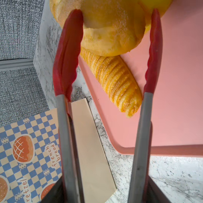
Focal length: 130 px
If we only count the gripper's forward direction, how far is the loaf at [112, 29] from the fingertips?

About 2.9 inches along the axis.

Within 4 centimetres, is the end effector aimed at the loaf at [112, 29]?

No

